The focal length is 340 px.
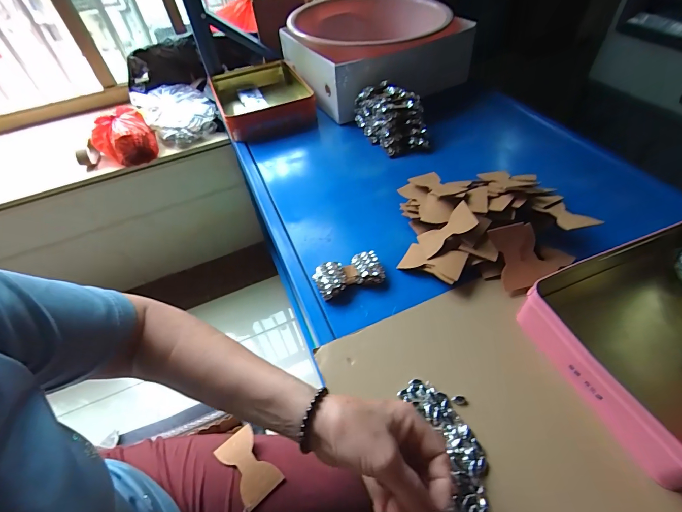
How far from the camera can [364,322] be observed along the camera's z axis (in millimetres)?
422

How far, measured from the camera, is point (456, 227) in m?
0.451

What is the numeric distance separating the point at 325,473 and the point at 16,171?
164.1 centimetres

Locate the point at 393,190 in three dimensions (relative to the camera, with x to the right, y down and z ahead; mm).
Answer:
(88, -111, 578)

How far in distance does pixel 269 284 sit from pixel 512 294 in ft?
3.162

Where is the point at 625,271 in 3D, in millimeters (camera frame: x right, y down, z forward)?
(393, 21, 474)

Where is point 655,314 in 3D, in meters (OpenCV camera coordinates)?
(0.406, 0.075, 0.444)

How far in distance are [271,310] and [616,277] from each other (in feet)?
3.176

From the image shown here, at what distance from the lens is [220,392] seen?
290 mm

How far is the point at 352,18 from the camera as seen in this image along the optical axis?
3.102 feet

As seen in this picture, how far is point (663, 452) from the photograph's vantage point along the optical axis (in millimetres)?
281

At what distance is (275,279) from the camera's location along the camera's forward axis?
1.298m

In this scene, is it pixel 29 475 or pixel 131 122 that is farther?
pixel 131 122

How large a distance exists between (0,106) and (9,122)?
0.705ft

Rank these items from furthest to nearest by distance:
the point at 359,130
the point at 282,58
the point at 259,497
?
the point at 282,58, the point at 359,130, the point at 259,497

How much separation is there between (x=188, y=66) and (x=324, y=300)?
1.164 m

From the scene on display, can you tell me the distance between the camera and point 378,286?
1.510ft

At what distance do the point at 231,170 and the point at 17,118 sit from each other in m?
0.842

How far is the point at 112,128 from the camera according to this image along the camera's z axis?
3.193 ft

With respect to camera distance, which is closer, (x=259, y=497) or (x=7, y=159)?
(x=259, y=497)

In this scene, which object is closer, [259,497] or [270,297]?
[259,497]

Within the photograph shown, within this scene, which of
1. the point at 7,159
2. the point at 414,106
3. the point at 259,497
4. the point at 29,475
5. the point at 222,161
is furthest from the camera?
the point at 7,159

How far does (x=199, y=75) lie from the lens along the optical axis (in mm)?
1232
